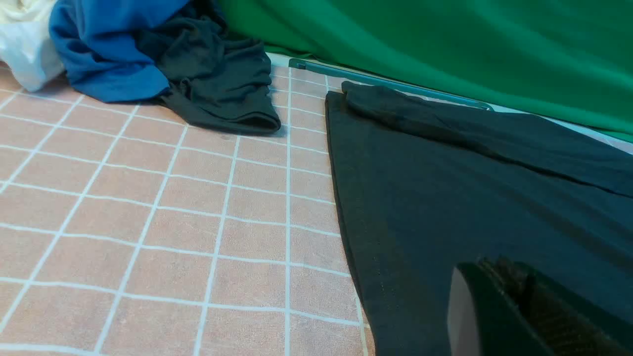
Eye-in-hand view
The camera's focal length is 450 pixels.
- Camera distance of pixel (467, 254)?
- 14.1 inches.
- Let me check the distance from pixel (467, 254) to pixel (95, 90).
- 14.2 inches.
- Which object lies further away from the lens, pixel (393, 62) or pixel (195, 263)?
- Pixel (393, 62).
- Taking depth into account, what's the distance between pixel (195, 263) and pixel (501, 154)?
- 15.3 inches.
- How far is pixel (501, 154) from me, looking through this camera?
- 20.7 inches.
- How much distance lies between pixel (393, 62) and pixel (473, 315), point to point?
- 22.9 inches.
